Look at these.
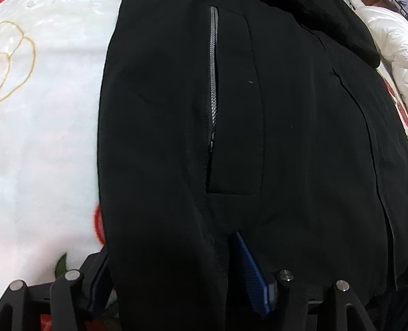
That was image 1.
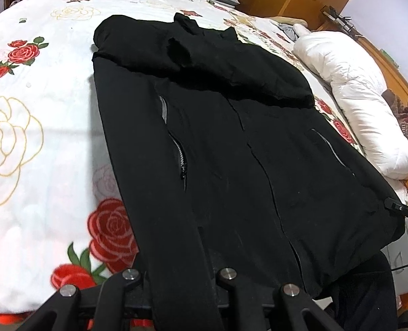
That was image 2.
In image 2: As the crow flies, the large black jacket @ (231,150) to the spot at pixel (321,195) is 0.18 m.
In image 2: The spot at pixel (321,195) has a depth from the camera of 0.32 m.
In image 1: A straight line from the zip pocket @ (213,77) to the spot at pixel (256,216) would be 0.09 m long.
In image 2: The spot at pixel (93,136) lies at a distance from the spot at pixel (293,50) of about 1.17 m.
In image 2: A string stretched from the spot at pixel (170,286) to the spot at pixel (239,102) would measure 0.37 m.
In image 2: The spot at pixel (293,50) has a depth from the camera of 0.97 m.
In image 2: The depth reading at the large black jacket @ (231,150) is 0.30 m.
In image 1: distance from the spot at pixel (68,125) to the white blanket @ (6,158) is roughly 0.05 m
